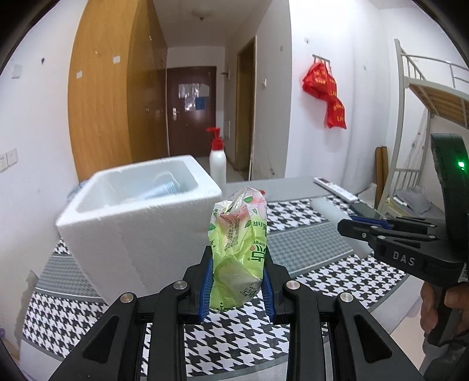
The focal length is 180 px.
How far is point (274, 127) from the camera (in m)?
1.569
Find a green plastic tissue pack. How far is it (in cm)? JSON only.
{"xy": [238, 221], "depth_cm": 11.6}
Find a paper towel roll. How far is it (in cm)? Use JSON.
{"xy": [321, 204], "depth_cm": 21.5}
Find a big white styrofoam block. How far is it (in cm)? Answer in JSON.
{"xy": [135, 246], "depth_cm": 15.2}
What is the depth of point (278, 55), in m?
1.190
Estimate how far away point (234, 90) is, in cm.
256.9
